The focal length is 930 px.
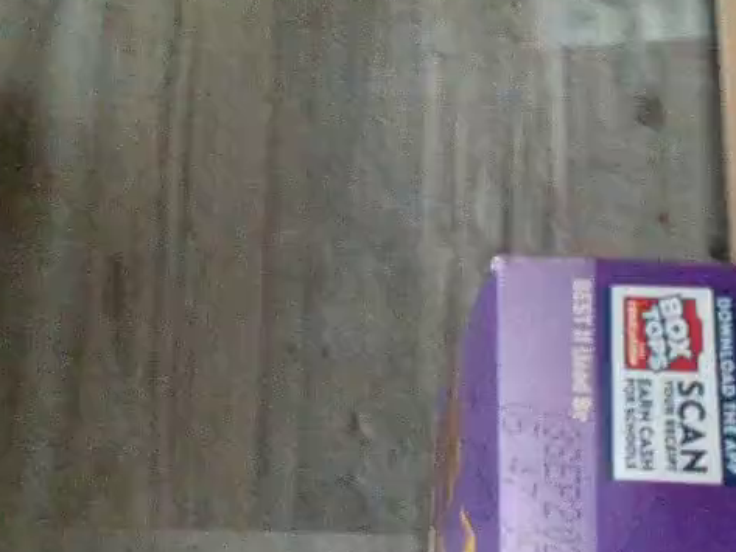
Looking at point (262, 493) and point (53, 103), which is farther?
point (53, 103)

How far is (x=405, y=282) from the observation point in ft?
1.553

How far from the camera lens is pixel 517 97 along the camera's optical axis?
49.0cm

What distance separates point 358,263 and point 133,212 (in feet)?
0.425

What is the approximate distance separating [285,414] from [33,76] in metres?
0.249

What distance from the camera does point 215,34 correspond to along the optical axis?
21.00 inches

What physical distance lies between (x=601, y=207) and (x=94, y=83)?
28.9 centimetres

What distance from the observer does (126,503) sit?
1.538 ft

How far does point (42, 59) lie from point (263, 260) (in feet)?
0.603

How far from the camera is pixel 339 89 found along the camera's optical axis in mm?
510

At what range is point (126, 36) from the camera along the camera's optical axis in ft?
1.785

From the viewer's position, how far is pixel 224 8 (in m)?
0.537

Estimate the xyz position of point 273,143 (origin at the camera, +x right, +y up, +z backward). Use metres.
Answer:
(-0.051, 0.071, -0.509)

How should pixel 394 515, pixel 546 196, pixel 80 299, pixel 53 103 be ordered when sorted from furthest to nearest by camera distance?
pixel 53 103, pixel 80 299, pixel 546 196, pixel 394 515

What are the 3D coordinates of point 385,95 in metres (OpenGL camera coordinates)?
(0.009, 0.095, -0.504)

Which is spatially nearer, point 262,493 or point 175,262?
point 262,493

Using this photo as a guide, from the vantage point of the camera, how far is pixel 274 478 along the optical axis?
45.8cm

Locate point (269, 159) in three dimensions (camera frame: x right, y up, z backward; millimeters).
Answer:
(-52, 62, -506)

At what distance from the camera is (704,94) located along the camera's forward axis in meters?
0.472

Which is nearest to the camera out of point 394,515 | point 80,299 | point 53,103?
point 394,515

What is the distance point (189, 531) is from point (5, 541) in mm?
97

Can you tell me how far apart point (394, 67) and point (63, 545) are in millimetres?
300

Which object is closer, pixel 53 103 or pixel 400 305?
pixel 400 305
